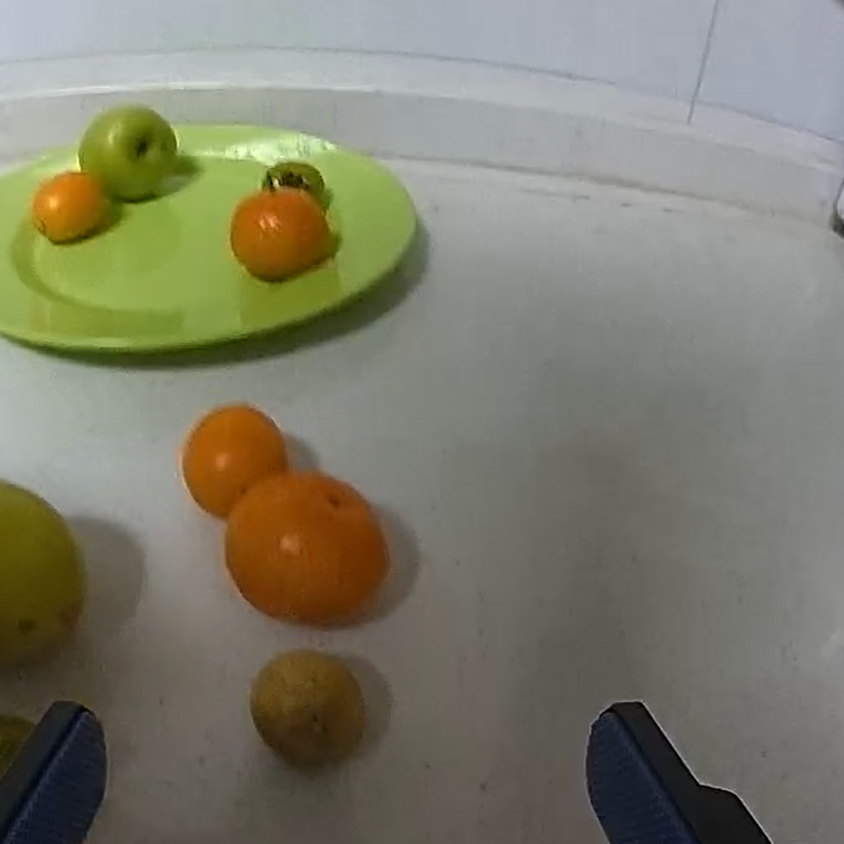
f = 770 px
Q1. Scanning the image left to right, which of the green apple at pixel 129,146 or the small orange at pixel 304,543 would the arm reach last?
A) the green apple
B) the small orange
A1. B

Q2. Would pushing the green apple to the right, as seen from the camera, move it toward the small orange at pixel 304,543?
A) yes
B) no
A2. A

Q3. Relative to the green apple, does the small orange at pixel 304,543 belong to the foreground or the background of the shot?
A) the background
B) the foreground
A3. B

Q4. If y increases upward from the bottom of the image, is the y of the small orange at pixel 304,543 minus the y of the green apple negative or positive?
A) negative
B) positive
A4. A

